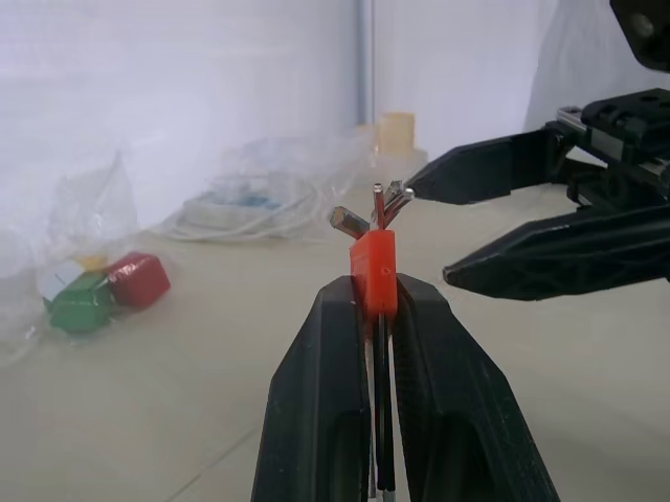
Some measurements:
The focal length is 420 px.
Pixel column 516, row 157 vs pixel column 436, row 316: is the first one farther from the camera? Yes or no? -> Yes.
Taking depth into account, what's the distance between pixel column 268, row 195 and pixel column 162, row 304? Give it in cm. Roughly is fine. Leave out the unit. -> 23
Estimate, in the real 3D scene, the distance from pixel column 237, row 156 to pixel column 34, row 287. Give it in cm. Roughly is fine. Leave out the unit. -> 36
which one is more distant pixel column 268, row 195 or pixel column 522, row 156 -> pixel column 268, row 195
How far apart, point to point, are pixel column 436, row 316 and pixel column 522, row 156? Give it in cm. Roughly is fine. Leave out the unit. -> 14
